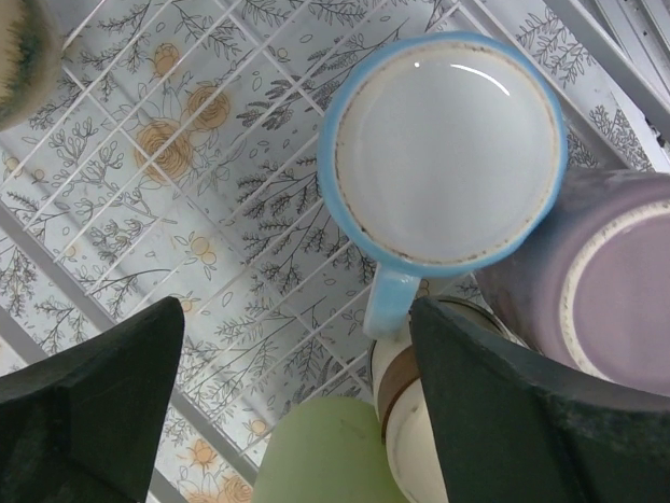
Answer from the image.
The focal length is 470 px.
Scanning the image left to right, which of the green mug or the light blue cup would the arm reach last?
the light blue cup
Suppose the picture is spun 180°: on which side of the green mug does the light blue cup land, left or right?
left
